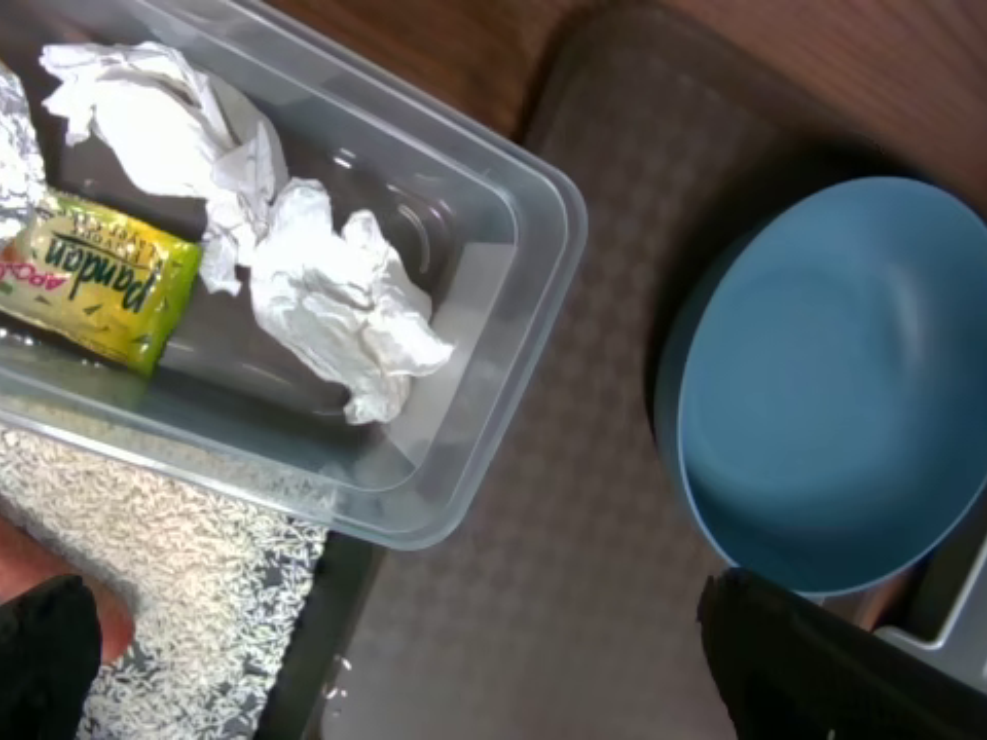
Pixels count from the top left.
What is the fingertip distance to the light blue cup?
0.367 metres.
